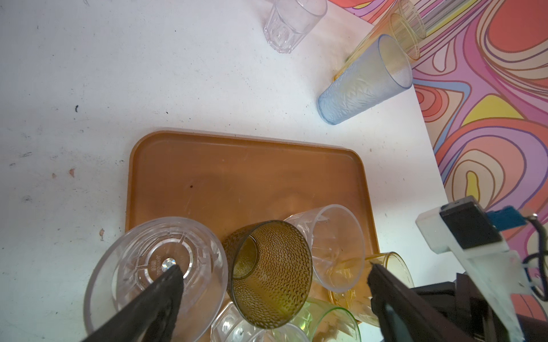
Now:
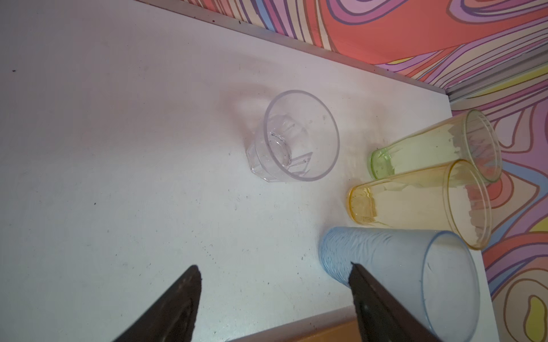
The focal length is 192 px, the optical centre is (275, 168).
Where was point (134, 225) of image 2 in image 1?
[201, 51]
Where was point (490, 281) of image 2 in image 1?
[442, 173]
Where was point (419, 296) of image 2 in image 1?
[378, 53]
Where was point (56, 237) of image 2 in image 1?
[157, 43]
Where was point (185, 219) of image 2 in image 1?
[230, 57]
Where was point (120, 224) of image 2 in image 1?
[192, 47]
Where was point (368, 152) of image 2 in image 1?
[345, 58]
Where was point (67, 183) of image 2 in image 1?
[159, 15]
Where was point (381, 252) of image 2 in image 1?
[357, 61]
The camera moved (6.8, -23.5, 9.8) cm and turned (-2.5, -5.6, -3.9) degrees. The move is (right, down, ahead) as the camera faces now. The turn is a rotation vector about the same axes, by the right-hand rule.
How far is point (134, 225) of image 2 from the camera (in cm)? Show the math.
In image 1: (201, 51)
Lens distortion: small, but non-square pixels can throw off triangulation
Depth ≈ 18.9 cm
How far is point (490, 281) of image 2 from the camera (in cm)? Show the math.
In image 1: (442, 173)
Lens distortion: small, but non-square pixels can throw off triangulation
Depth ≈ 48.0 cm
